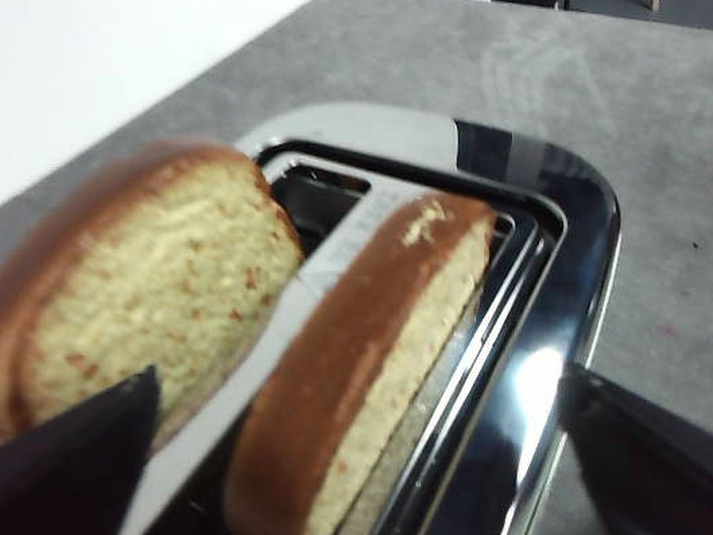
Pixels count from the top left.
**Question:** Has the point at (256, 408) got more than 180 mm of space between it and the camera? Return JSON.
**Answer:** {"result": false}

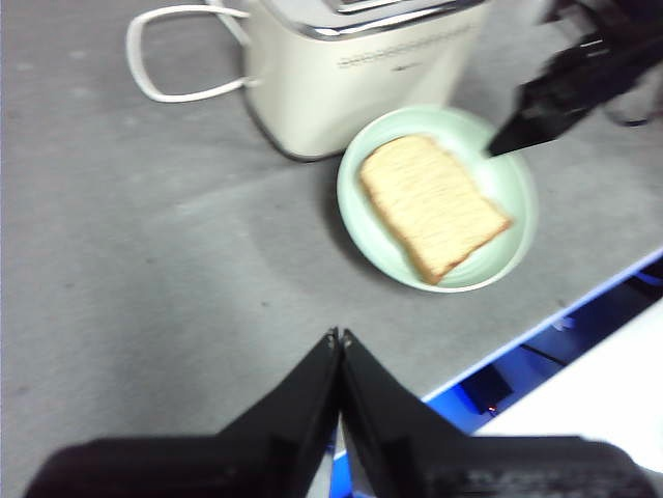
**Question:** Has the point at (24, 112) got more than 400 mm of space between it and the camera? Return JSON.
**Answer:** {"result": true}

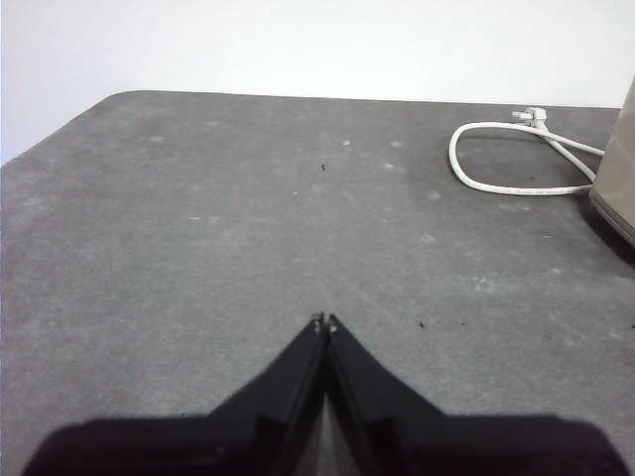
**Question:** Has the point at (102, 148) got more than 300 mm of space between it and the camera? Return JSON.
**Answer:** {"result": true}

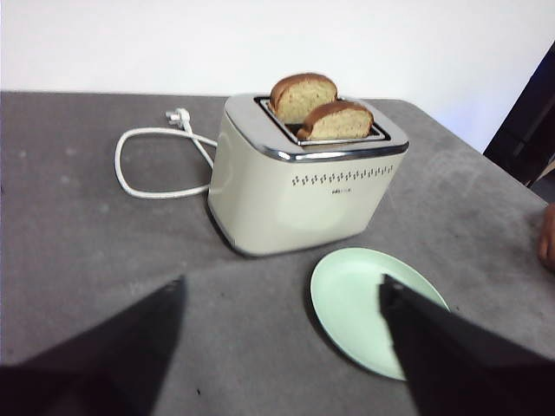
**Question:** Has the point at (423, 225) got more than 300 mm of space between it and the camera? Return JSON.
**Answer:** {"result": true}

